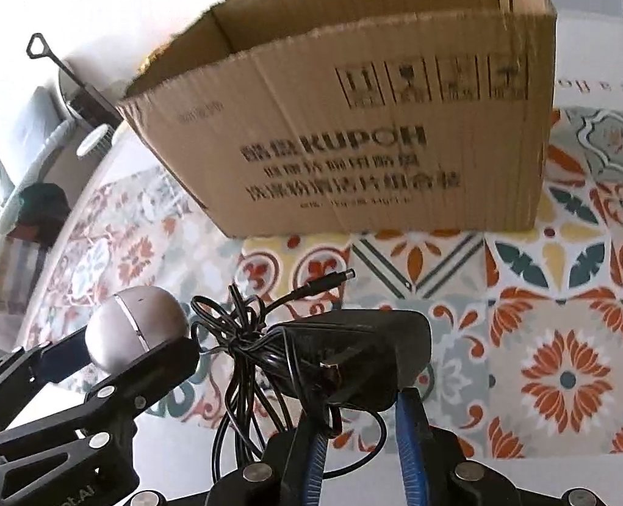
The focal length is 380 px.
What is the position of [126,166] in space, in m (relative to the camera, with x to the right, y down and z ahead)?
(-0.276, -0.133, 0.501)

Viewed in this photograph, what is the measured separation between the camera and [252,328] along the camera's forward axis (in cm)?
14.5

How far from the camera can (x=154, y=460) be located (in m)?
0.22

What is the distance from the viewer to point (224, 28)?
0.28 metres

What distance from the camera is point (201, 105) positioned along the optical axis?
183 millimetres

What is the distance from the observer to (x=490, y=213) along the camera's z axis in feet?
0.69

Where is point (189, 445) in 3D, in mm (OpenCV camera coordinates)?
(-86, 125, 220)

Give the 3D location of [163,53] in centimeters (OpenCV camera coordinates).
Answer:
(-10.8, -14.3, 22.5)

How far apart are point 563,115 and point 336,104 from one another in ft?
0.77

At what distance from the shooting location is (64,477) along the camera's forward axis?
0.225 ft

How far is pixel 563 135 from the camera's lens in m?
0.25

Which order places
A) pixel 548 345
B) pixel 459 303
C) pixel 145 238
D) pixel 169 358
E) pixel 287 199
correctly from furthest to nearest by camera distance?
pixel 145 238 → pixel 287 199 → pixel 459 303 → pixel 548 345 → pixel 169 358

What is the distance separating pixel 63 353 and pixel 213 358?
0.11 meters

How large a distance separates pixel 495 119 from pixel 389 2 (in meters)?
0.15

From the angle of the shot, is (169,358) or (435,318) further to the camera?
(435,318)

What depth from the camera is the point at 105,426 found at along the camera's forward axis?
0.10m

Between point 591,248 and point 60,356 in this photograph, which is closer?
point 60,356

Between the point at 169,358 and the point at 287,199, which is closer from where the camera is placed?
the point at 169,358

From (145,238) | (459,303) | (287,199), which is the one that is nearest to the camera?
(459,303)

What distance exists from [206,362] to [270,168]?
0.14 meters

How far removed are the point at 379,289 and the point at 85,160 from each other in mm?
1602

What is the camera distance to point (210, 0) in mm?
1293

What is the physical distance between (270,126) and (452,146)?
0.09m
